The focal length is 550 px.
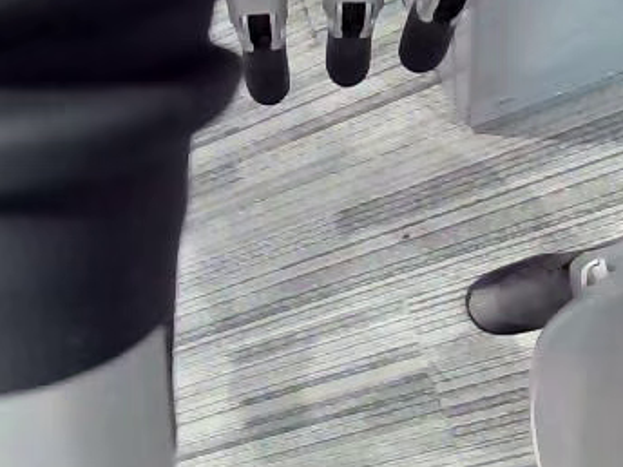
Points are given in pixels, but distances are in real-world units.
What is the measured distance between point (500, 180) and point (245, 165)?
0.321m

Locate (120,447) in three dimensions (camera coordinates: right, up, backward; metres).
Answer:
(-0.025, -0.027, -0.072)

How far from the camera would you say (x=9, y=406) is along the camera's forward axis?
0.210 ft

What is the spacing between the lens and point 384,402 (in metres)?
0.663

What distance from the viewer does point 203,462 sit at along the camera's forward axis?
0.721 m

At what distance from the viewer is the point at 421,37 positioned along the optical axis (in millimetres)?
160

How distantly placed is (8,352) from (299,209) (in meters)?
0.645

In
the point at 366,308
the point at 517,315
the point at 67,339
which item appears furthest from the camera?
the point at 366,308

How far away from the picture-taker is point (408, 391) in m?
0.657

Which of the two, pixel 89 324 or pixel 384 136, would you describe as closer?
pixel 89 324

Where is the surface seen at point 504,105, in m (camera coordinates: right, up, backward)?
(0.218, 0.145, -0.622)

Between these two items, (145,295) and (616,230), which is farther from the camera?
(616,230)

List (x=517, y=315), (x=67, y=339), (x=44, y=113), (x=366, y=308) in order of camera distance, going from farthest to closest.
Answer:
1. (x=366, y=308)
2. (x=517, y=315)
3. (x=67, y=339)
4. (x=44, y=113)

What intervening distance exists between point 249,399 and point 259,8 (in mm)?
635

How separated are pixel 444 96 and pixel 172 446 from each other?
642 millimetres

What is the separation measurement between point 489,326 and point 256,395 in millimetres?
296

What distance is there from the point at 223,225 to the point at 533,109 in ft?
1.342

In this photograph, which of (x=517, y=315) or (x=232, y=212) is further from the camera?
(x=232, y=212)

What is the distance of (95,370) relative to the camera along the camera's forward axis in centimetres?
6.8

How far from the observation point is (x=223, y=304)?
0.726 meters

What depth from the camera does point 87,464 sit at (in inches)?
2.70

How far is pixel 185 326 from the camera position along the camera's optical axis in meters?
0.739

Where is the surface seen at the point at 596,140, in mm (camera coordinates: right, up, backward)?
(319, 106, -626)
